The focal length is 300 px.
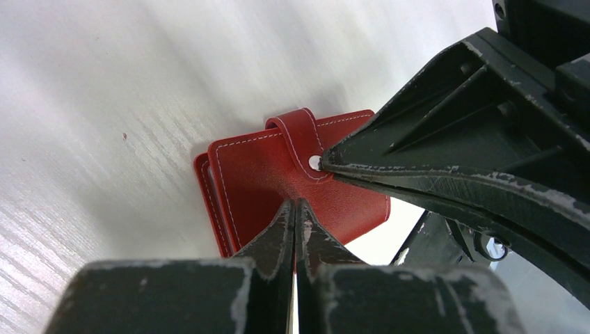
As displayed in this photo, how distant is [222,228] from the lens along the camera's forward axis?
0.14 m

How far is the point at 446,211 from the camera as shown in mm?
112

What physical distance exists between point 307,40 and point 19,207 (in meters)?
0.15

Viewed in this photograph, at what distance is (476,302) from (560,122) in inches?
2.68

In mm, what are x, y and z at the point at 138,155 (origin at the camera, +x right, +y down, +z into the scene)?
(-68, -5, 127)

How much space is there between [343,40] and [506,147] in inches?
5.10

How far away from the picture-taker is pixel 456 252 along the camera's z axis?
268 millimetres

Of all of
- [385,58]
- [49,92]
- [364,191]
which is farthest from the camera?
[385,58]

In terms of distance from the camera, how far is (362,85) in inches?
7.98

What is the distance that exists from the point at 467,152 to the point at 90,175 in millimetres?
141

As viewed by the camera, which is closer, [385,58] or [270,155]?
[270,155]

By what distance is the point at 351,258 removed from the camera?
0.251ft

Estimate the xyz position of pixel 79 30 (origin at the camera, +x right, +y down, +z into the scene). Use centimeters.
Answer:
(-8.5, -5.3, 11.5)

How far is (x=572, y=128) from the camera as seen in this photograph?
0.07 meters

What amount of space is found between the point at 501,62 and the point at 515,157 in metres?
0.03

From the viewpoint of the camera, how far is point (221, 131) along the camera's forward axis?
0.15m

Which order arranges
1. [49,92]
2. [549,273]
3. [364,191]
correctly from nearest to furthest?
[549,273] < [49,92] < [364,191]

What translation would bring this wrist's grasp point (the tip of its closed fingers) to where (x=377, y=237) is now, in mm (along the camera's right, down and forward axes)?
(57, 31, 63)

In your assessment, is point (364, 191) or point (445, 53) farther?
point (364, 191)

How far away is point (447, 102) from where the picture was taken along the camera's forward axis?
11.0 cm

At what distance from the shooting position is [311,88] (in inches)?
7.02

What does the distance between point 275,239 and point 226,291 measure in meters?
0.06

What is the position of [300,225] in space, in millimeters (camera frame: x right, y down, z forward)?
(0, 20, 105)

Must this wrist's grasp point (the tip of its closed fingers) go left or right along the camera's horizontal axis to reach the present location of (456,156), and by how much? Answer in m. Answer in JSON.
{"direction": "right", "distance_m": 0.056}

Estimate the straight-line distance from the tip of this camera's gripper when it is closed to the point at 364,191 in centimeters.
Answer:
4.6

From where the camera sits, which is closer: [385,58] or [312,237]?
[312,237]

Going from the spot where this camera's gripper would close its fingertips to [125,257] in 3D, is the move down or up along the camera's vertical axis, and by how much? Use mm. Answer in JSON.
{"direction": "down", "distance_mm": 19}
